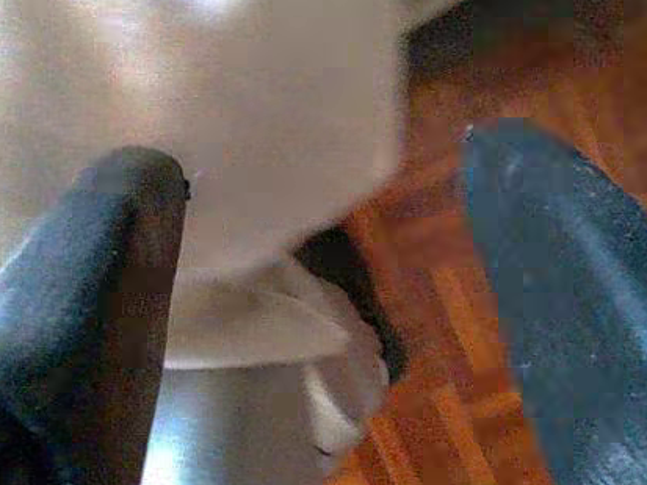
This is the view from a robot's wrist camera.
The 3D distance between the surface at [85, 66] and the surface at [65, 138] comes to 0.011 m.
Seen from the camera, the surface at [30, 373] lies at a depth of 0.056 m.
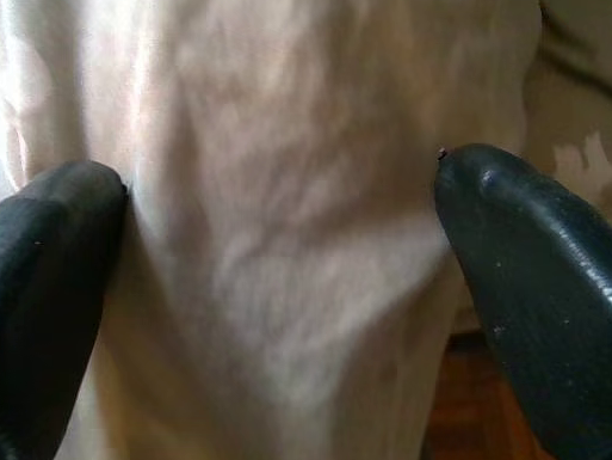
The 3D distance between the surface at [440, 59] and the surface at [295, 140] comes to 0.038 m.
Seen from the camera, the surface at [331, 348] lies at a depth of 0.094 m.
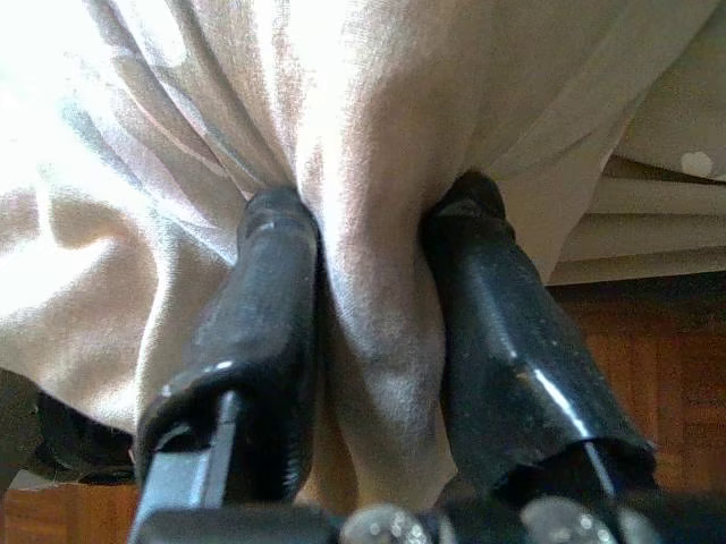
The 3D distance between the surface at [77, 306] and the surface at [471, 90] comes to 0.092 m.
Seen from the camera, the surface at [193, 86] lies at a depth of 0.082 m.
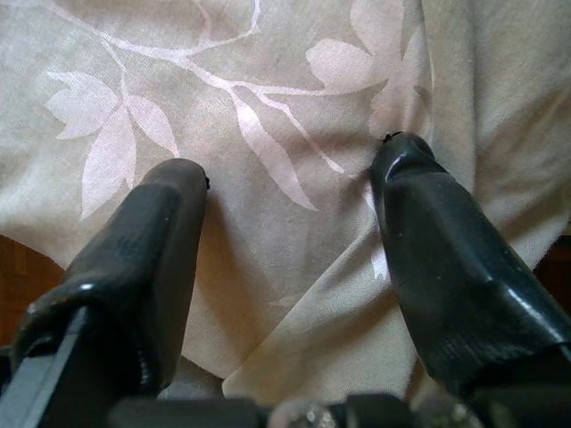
The 3D distance between the surface at [103, 70] and the surface at [183, 27] comes to 0.029 m.
Seen from the camera, the surface at [416, 339] lies at a depth of 0.076 m.
